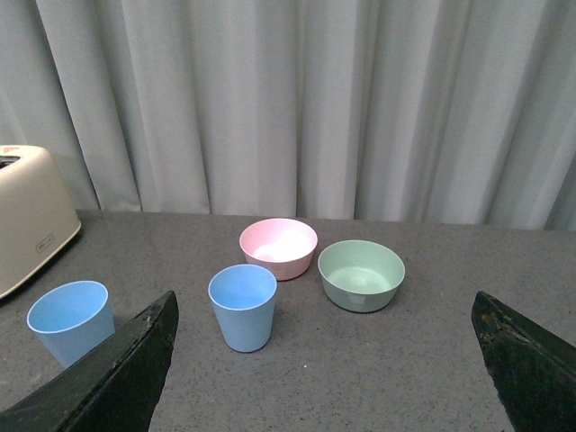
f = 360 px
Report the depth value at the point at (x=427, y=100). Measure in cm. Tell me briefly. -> Its depth is about 58.5 cm.
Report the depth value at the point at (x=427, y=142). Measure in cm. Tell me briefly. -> Its depth is about 64.1 cm.
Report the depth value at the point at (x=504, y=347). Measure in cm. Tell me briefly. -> Its depth is about 8.6 cm.
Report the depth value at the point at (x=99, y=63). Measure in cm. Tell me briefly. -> Its depth is about 57.1 cm.
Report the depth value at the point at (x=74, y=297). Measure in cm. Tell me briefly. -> Its depth is about 40.8 cm.
